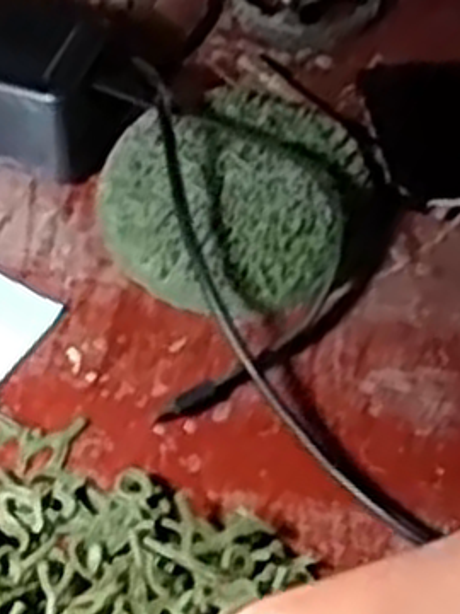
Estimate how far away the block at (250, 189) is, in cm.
49.1
